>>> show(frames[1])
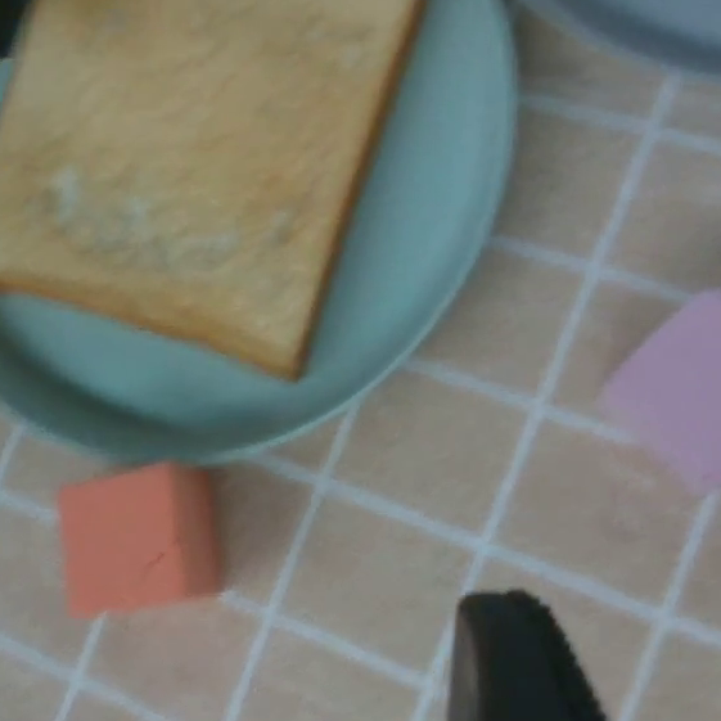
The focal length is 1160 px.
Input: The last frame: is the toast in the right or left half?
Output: left
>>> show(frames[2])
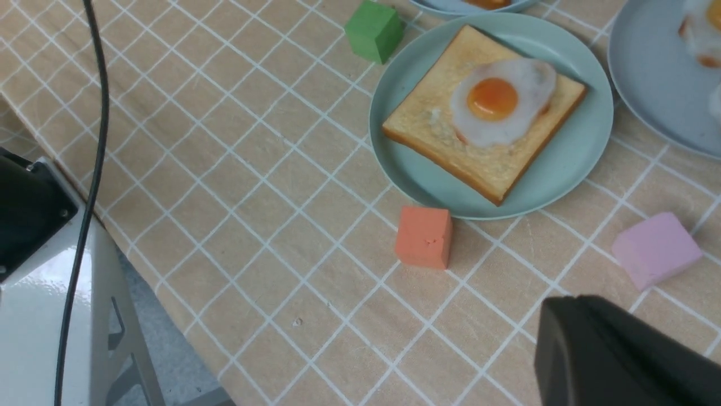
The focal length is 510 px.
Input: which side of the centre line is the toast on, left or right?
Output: right
